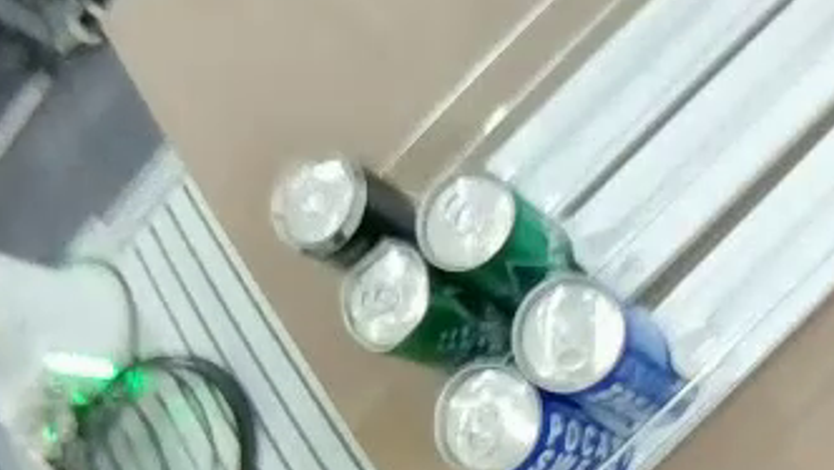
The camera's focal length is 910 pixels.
**Cutting away the image from the top down, is the blue can at (591, 348) gone before the green can at (478, 229)?**
no

**If this picture were rotated 90 degrees clockwise, which of the blue can at (591, 348) or the green can at (478, 229) would be further left?**
the blue can

